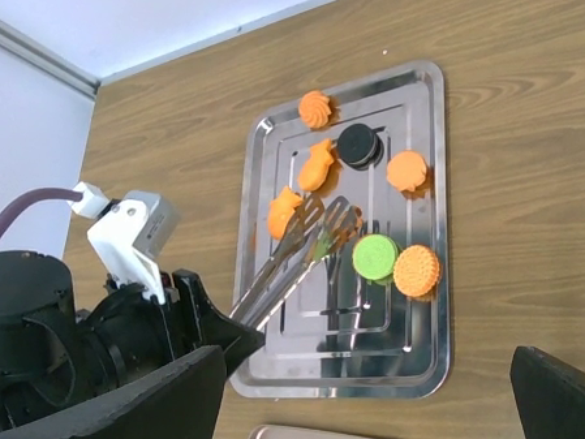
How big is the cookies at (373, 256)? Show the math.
Real size ≈ 4.8 cm
Endpoints: (368, 280), (380, 233)
Size in the image = √((380 − 368)² + (280 − 233)²) = 49 px
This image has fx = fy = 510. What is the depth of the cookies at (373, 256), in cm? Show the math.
Distance from the camera = focal length × real size ÷ size in the image = 510 × 4.8 ÷ 49 = 50.0 cm
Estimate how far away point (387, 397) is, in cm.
47.6
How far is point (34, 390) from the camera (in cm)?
30.0
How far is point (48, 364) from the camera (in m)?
0.292
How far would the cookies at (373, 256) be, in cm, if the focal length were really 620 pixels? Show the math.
Distance from the camera = focal length × real size ÷ size in the image = 620 × 4.8 ÷ 49 = 60.7 cm
